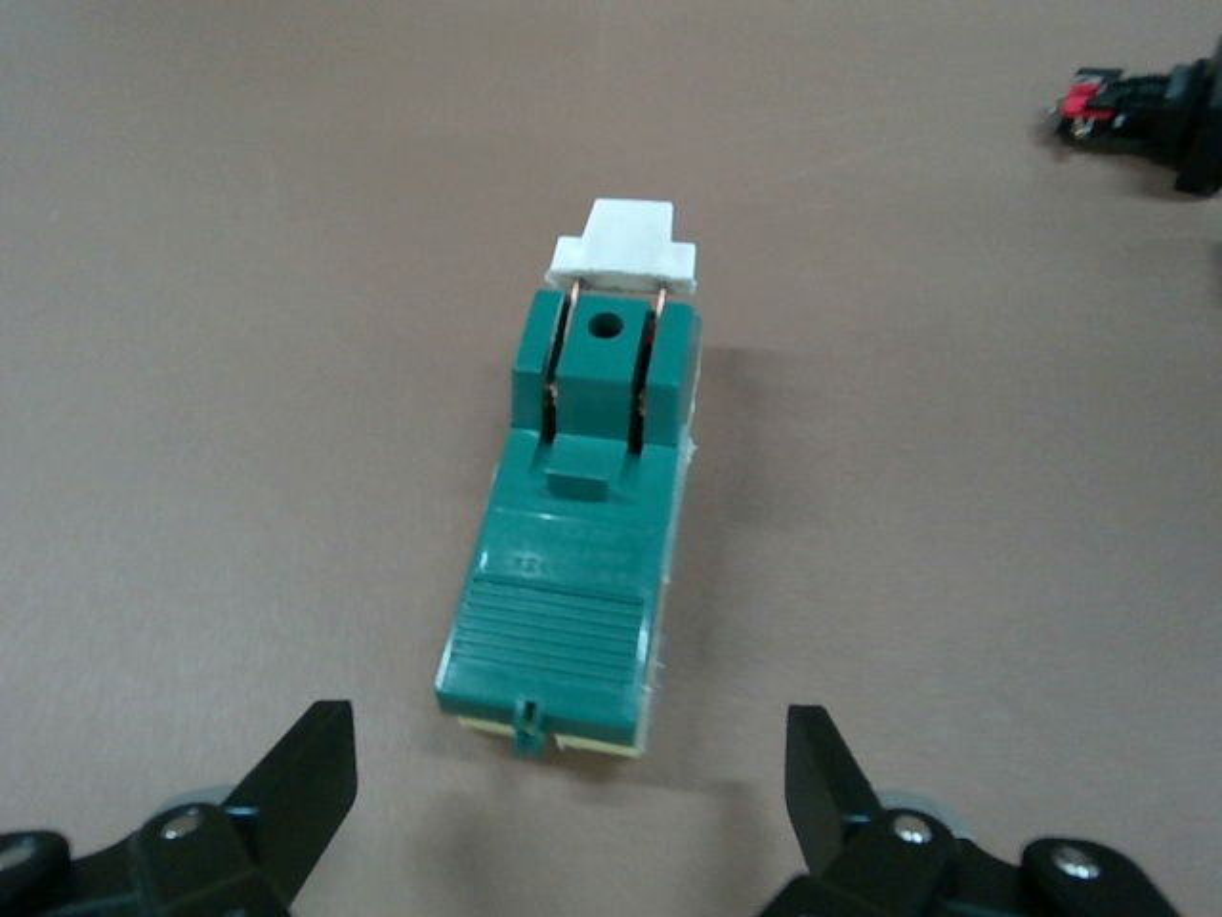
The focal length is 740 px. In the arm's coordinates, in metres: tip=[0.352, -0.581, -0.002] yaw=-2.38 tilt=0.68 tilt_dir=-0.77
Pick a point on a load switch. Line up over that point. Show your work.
Load switch: at (583, 516)
Where the gripper would land: (570, 746)
Error right in the picture ≈ 0.004 m
Error up in the picture ≈ 0.046 m
Picture right, in the arm's axes = (cos(yaw), sin(yaw)) = (cos(-2.38), sin(-2.38)) = (-0.724, -0.690)
Picture up, in the arm's axes = (-sin(yaw), cos(yaw)) = (0.690, -0.724)
Move = error right × picture right + error up × picture up = 0.004 × (-0.724, -0.690) + 0.046 × (0.690, -0.724) = (0.029, -0.036) m
Target = tip + move = (0.352, -0.581) + (0.029, -0.036) = (0.381, -0.617) m
Distance to move = √(0.029² + (-0.036)²) = 0.046 m
Lined up already (within 0.02 m)? 0.046 ≥ 0.02, so no
